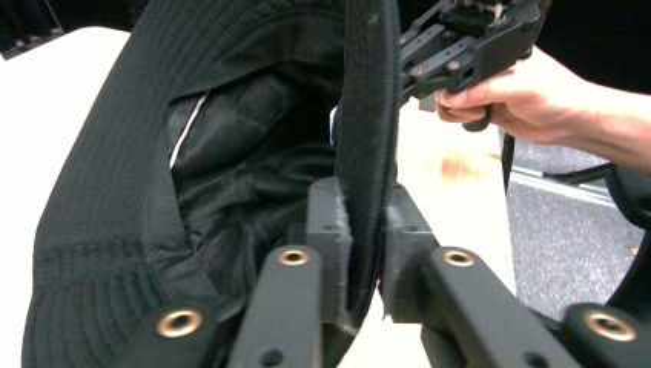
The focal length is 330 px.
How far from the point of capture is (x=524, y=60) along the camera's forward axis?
243 mm

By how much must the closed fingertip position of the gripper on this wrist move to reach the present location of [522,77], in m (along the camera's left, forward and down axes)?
(-0.134, 0.128, -0.084)

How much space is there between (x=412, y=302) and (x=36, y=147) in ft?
1.22

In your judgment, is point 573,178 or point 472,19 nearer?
point 472,19

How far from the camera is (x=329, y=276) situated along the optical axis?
3.08 inches

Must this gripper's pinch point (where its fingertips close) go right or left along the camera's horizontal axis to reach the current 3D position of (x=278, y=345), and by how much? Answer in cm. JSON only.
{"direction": "left", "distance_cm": 1.7}

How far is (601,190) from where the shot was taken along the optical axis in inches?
52.25

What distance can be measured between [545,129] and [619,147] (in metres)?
0.07

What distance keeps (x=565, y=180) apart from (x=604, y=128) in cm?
131.3

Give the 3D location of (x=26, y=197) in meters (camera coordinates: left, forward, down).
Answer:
(0.240, 0.266, 0.011)

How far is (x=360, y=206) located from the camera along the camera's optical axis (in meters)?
0.09

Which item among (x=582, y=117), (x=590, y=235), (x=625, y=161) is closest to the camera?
(x=582, y=117)

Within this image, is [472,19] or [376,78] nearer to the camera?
[376,78]

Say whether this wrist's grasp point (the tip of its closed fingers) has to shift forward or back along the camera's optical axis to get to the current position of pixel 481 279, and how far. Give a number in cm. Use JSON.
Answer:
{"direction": "back", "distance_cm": 5.0}

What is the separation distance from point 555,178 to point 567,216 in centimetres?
20.8

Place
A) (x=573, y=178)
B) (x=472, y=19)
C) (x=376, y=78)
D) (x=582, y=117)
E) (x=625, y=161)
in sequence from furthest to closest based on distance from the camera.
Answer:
1. (x=573, y=178)
2. (x=625, y=161)
3. (x=582, y=117)
4. (x=472, y=19)
5. (x=376, y=78)

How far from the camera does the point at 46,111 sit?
1.131 ft

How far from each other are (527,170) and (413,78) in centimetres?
141.0

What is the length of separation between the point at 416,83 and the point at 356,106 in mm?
136

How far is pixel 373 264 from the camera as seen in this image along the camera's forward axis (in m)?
0.09

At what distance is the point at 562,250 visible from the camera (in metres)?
1.11

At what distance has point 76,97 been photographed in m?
0.37

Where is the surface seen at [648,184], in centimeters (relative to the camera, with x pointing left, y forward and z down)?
(-35.8, 36.4, 0.2)

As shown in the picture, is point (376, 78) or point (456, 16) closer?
point (376, 78)

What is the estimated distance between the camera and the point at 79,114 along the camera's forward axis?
13.58 inches

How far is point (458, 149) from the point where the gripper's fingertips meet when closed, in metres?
0.28

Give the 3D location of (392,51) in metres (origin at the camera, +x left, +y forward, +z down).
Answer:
(-0.017, 0.085, -0.034)
